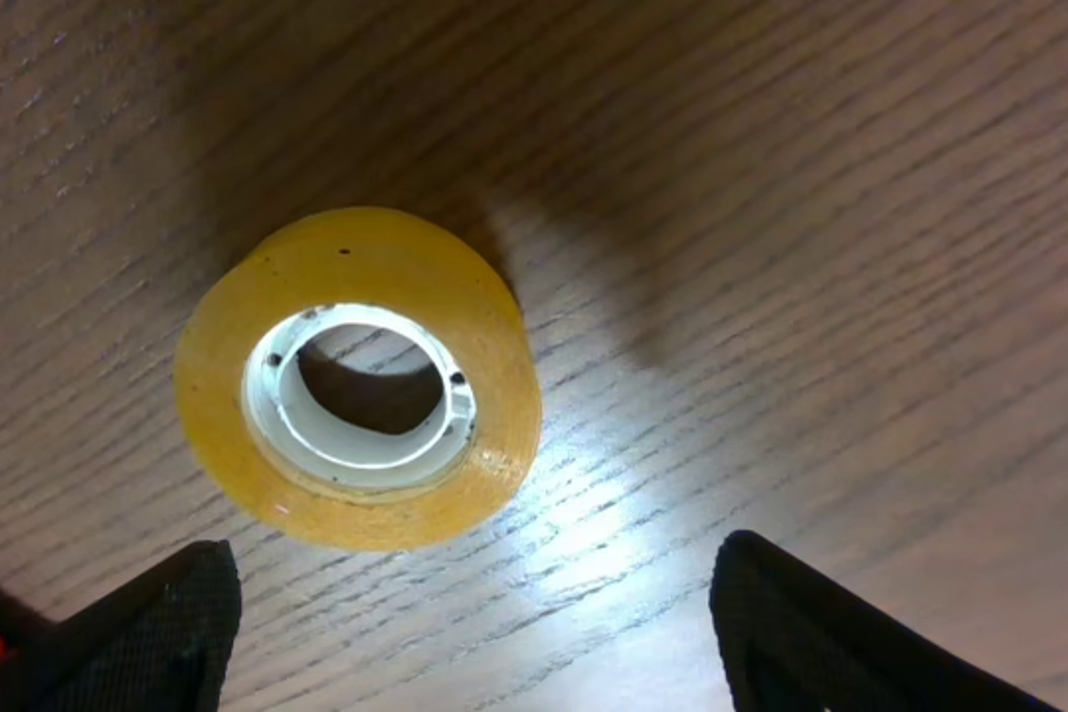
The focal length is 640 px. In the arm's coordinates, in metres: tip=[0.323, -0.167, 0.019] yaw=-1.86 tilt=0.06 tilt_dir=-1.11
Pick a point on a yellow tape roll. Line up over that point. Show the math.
Yellow tape roll: at (364, 264)
Where the gripper would land: (466, 528)
Gap right in the image ≈ -0.015 m
Gap up in the image ≈ 0.046 m
Image right, in the arm's axes = (cos(yaw), sin(yaw)) = (cos(-1.86), sin(-1.86)) = (-0.285, -0.958)
Image up, in the arm's axes = (-sin(yaw), cos(yaw)) = (0.958, -0.285)
Move = gap right × image right + gap up × image up = -0.015 × (-0.285, -0.958) + 0.046 × (0.958, -0.285) = (0.048, 0.001) m
New position = tip + move = (0.323, -0.167) + (0.048, 0.001) = (0.371, -0.166) m
Length of the move = √(0.048² + 0.001²) = 0.048 m
Lined up to begin with (within 0.02 m)? 0.048 ≥ 0.02, so no
